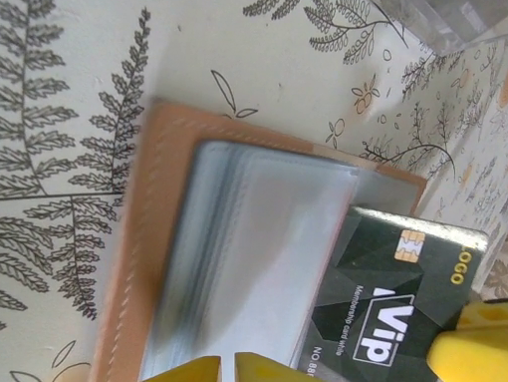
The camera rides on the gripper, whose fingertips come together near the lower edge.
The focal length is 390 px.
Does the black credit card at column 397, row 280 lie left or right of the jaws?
Right

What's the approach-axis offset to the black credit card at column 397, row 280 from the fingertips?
Roughly 0.042 m

